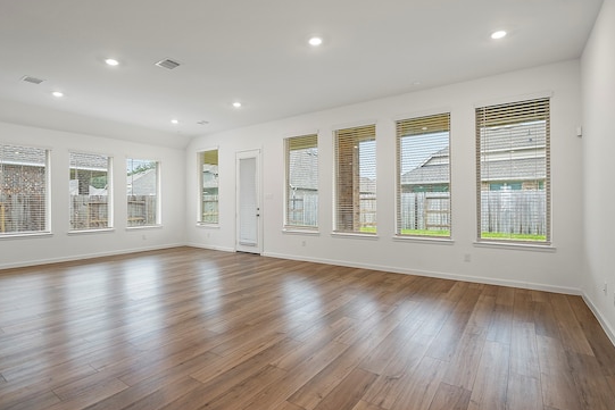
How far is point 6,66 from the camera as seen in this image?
3.93 m

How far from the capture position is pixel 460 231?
15.9 feet

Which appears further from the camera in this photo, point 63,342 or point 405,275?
point 405,275

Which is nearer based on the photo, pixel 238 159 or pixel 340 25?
pixel 340 25

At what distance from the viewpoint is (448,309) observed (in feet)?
11.5

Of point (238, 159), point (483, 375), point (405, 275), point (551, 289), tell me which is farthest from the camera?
point (238, 159)

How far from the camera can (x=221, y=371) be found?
2140mm

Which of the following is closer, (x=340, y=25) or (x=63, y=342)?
(x=63, y=342)

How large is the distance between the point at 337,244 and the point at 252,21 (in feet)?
13.2

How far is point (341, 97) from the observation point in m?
5.45

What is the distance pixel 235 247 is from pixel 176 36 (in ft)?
17.0

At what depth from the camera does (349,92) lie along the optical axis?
5227 millimetres

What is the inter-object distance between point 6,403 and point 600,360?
3.92m

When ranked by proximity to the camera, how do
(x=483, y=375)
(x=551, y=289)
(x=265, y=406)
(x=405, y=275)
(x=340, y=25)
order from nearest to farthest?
(x=265, y=406) → (x=483, y=375) → (x=340, y=25) → (x=551, y=289) → (x=405, y=275)

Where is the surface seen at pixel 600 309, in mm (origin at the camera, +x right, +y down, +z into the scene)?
(2799, 1003, 3157)

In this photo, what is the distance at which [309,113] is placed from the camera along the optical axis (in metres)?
6.39

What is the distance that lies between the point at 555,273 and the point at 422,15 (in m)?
3.58

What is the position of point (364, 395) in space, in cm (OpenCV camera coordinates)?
(33, 114, 190)

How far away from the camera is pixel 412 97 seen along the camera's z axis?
5.27 m

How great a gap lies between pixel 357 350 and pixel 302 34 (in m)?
3.11

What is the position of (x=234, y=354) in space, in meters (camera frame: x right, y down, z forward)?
(-0.56, 1.14, 2.39)

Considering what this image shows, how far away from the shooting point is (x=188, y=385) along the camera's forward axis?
6.43ft

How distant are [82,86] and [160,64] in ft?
5.48
